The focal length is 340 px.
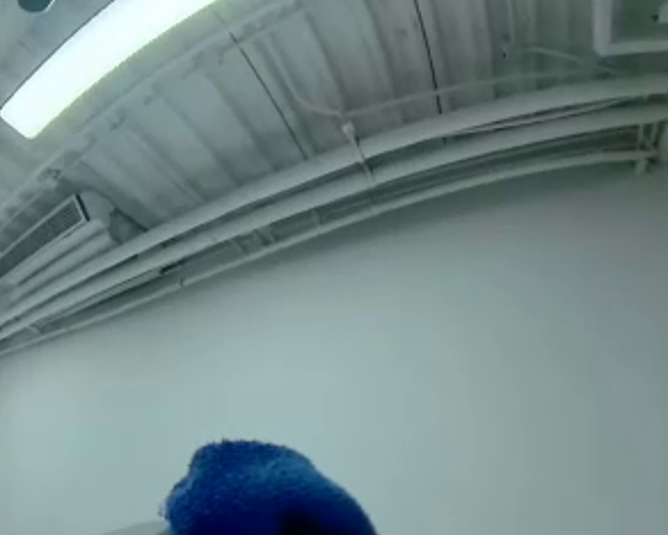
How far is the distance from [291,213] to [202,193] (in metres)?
0.686

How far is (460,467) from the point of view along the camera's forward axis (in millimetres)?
1208

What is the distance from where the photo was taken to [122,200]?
1912 millimetres

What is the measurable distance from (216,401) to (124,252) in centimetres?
102.2

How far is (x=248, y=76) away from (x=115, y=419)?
7.029 feet

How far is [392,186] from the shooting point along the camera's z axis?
1810 millimetres

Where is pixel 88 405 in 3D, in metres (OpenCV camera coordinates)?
(-1.734, 0.958, 1.899)

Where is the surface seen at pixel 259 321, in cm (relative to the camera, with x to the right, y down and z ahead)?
(-39.2, 28.5, 183.0)

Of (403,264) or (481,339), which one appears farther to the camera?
(403,264)

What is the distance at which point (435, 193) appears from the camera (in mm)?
1697

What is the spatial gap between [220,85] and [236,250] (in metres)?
0.928

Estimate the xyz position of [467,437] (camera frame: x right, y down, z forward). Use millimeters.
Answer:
(549, 619, 1264)

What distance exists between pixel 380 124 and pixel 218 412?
1710mm

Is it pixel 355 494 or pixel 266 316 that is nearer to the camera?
pixel 355 494

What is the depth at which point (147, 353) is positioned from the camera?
6.477ft

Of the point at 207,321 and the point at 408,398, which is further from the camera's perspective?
the point at 207,321

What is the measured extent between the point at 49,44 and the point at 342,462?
2227 millimetres

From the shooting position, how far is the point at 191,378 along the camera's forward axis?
1768mm

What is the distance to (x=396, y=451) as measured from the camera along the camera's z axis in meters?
1.301

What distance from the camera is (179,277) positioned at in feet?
6.877

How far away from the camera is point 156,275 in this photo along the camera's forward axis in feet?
7.072

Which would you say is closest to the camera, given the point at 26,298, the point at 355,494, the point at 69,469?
the point at 355,494

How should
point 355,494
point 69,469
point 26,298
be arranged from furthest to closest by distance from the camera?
point 26,298
point 69,469
point 355,494
